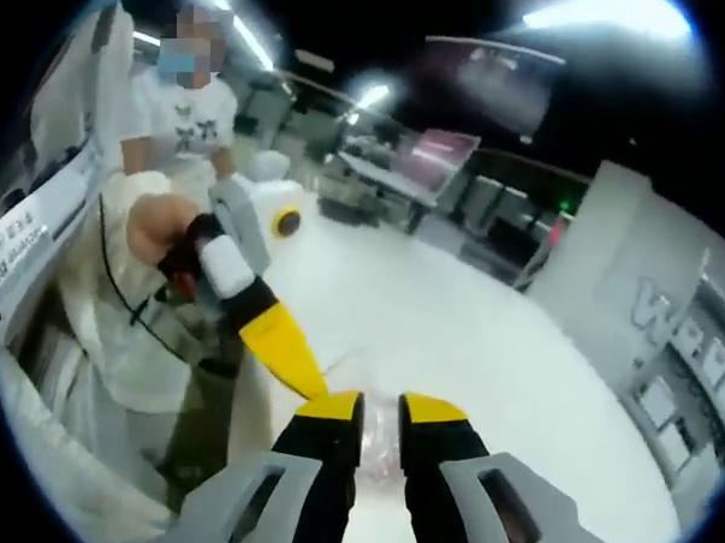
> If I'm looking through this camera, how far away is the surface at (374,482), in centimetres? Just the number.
12.6
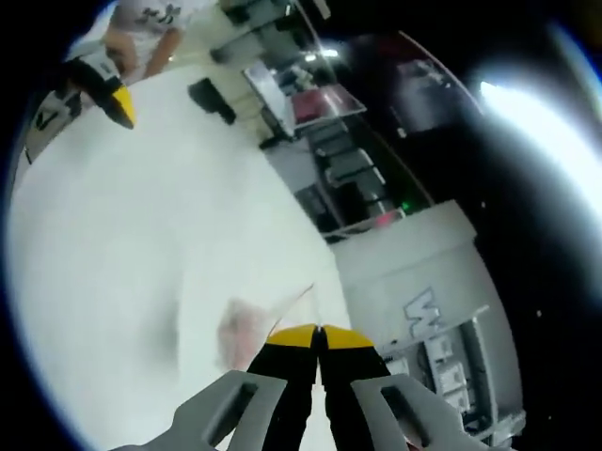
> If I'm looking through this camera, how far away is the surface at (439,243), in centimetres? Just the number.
229.9
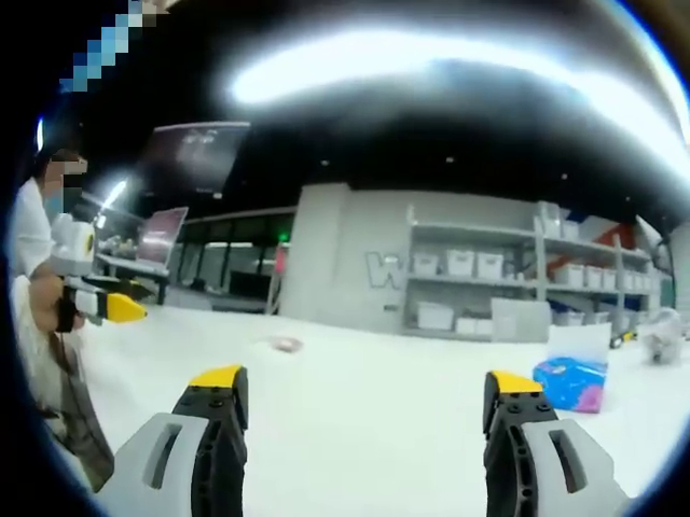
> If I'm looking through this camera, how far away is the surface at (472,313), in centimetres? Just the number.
257.1
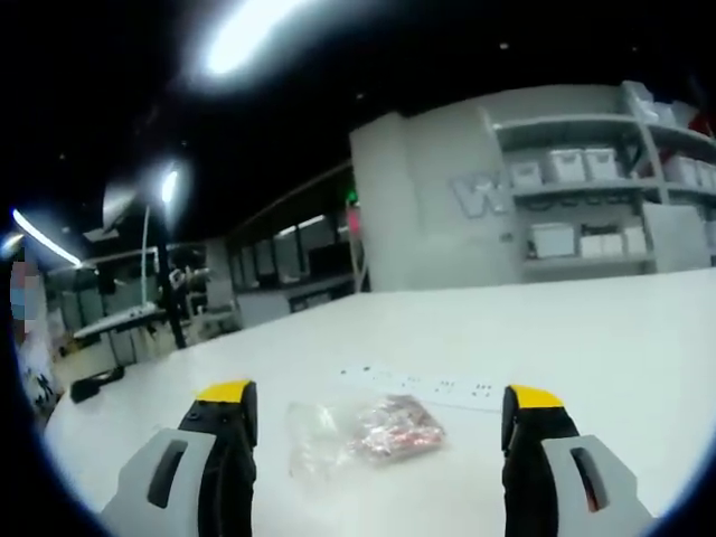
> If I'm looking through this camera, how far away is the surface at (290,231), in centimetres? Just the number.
399.2
